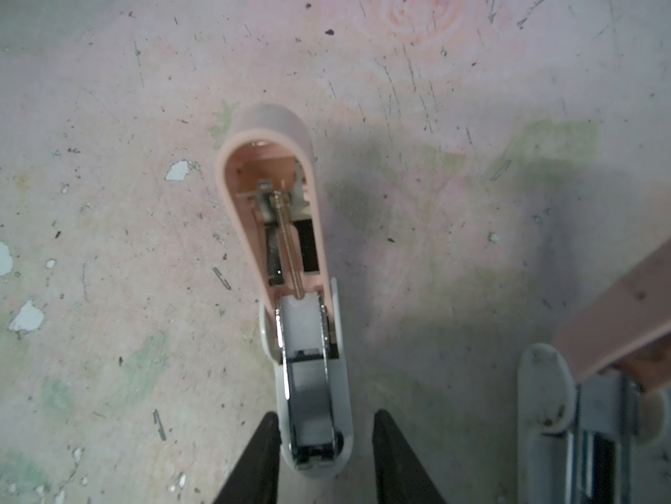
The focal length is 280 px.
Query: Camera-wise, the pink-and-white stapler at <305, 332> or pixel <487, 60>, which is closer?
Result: The pink-and-white stapler at <305, 332> is the nearer one.
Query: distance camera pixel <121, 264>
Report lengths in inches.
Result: About 5.0 in from the camera.
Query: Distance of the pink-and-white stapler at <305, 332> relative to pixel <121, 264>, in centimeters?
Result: About 9.7 cm.
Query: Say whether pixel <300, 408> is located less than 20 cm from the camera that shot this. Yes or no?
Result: Yes.
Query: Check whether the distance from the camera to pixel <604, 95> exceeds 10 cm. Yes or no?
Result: Yes.
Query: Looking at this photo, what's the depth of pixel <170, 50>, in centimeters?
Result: About 15.3 cm.
